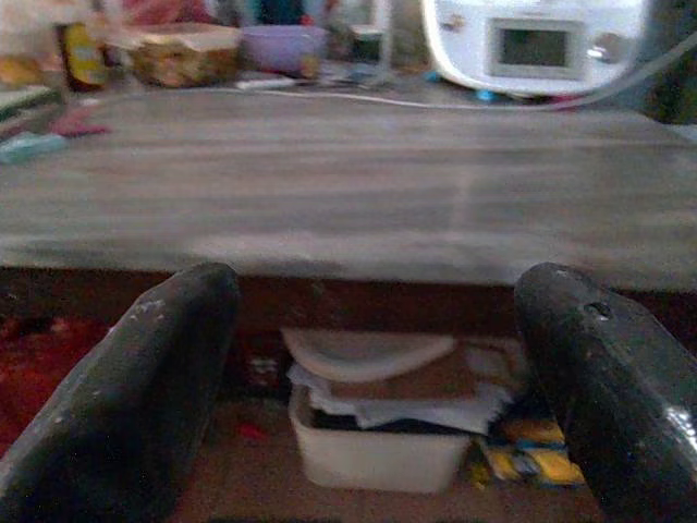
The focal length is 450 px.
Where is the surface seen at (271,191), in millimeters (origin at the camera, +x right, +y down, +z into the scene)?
(-58, -49, 328)

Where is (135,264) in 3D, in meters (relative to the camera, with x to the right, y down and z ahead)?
(-0.129, 0.003, 0.266)

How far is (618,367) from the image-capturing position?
6.3 cm

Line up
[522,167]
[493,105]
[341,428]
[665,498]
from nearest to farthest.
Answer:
[665,498]
[522,167]
[493,105]
[341,428]

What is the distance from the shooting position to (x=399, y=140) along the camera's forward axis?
1.404 ft

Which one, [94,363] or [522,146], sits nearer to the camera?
[94,363]

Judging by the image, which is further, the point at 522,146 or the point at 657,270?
the point at 522,146

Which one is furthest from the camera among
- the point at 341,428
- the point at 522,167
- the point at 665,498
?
the point at 341,428

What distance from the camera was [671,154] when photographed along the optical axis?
424mm

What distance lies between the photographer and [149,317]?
0.070 m

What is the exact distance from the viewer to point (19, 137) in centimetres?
39.3

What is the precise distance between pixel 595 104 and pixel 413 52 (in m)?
0.338

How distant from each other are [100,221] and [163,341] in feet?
0.853

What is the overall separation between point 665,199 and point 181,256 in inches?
13.56

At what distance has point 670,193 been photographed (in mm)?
343

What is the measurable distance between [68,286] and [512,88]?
0.532 meters

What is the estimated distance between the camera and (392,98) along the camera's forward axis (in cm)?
57.5

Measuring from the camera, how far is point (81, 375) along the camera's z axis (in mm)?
61

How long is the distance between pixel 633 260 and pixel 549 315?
223mm

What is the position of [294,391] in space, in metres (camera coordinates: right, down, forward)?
(-0.097, 0.227, 0.763)

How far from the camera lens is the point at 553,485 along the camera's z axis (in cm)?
83.6

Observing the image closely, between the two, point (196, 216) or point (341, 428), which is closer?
point (196, 216)

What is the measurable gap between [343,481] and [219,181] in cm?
66.4
